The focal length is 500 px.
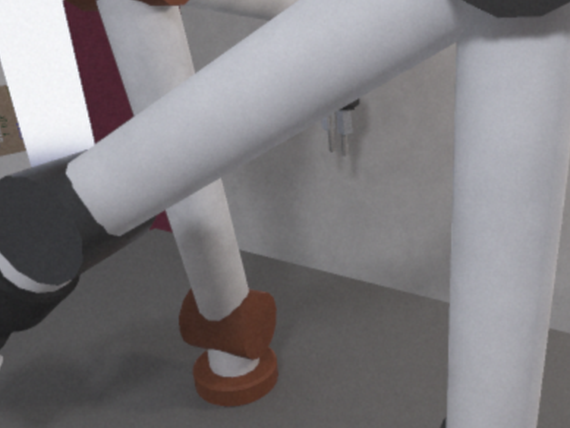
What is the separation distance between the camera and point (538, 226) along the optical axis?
241 mm

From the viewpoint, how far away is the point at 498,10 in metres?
0.205

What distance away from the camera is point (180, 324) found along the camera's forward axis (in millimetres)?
689

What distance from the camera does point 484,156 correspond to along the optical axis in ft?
0.784

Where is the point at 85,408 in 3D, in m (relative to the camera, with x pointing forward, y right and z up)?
(0.711, -0.288, -0.283)

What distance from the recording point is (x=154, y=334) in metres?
0.884

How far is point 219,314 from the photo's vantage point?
2.155ft

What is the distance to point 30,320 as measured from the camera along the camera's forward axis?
398mm

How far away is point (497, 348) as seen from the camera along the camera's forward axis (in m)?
0.265

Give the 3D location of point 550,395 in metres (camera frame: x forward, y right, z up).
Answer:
(0.660, 0.376, -0.257)

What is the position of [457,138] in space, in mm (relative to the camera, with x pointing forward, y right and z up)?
(254, 88, 38)

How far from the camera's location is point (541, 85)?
220mm
